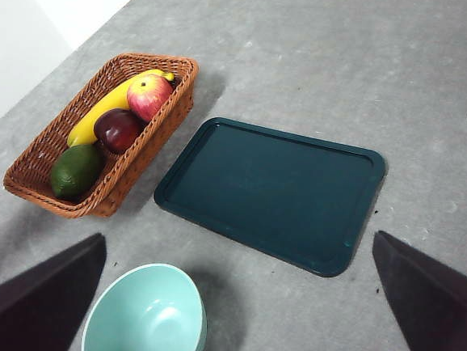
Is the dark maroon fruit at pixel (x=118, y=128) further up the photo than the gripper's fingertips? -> Yes
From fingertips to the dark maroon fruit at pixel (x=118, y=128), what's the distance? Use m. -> 0.434
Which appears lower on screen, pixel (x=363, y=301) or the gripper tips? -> Pixel (x=363, y=301)
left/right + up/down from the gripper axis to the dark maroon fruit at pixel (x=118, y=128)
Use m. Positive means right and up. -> [-0.171, -0.079]
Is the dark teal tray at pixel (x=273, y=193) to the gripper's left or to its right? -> right
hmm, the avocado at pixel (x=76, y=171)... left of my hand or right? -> left
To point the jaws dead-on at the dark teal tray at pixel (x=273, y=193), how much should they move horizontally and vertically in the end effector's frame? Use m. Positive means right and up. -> [0.042, -0.132]
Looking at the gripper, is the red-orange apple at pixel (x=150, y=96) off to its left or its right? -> left
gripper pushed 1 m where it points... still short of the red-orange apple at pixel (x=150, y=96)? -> No
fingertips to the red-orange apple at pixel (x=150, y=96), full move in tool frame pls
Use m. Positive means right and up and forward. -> [-0.128, -0.040, 0.421]
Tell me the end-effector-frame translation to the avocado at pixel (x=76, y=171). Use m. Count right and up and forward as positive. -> [-0.221, -0.127, 0.352]
